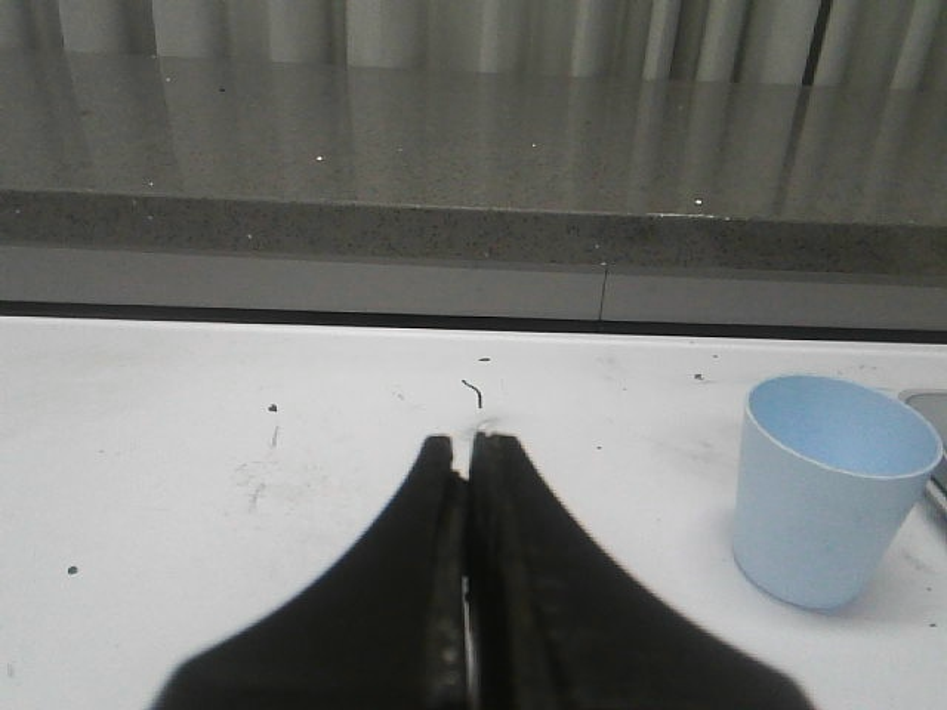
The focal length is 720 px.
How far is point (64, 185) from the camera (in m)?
0.506
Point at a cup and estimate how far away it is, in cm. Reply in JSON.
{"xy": [829, 490], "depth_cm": 28.7}
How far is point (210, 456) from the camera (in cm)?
39.9
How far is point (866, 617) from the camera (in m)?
0.323
